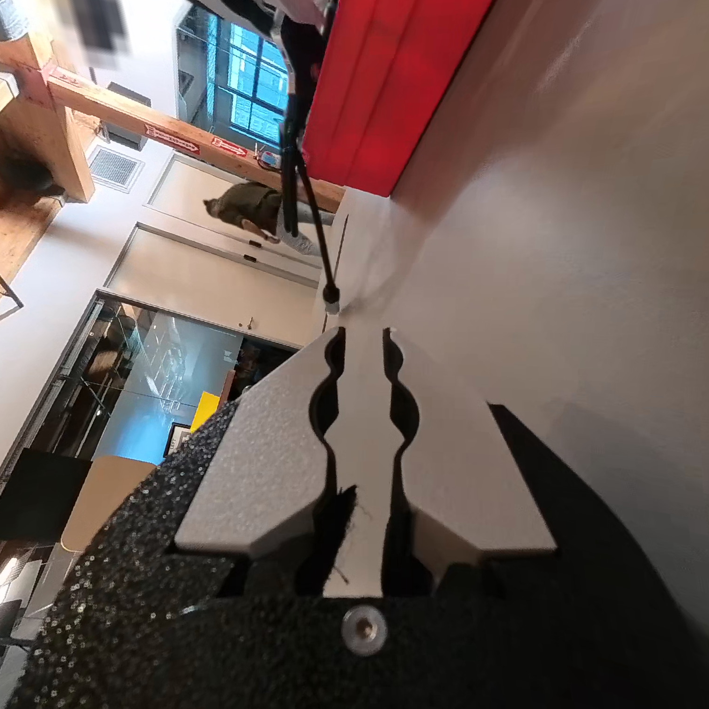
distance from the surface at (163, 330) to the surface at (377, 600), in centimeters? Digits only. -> 450.3
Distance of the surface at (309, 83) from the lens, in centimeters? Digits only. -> 35.8
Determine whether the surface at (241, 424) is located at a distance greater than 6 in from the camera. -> No
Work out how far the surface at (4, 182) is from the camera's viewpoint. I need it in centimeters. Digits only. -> 378.0
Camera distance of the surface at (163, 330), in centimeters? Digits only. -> 406.3
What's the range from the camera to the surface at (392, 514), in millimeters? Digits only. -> 199
